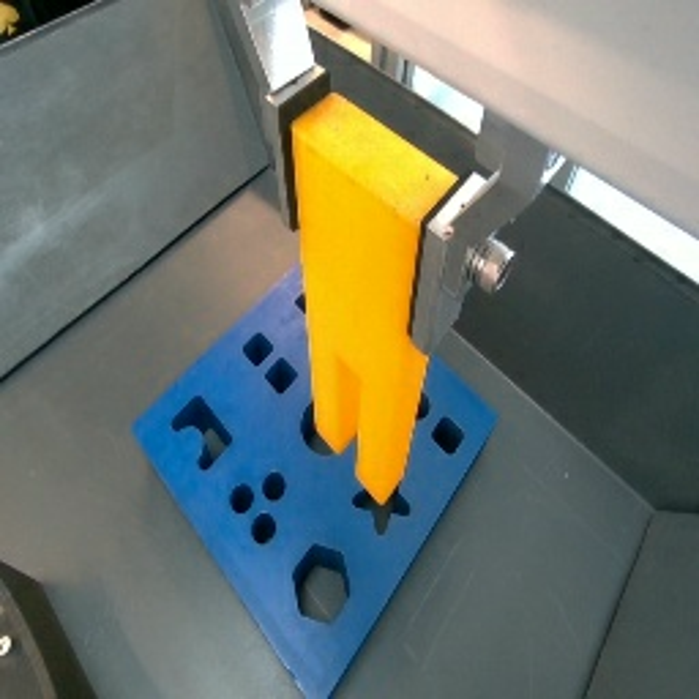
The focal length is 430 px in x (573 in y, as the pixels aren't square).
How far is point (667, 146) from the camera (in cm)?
6.0
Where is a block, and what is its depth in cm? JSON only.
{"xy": [361, 304], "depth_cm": 14.7}
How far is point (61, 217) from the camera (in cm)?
46.3
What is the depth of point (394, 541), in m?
0.33
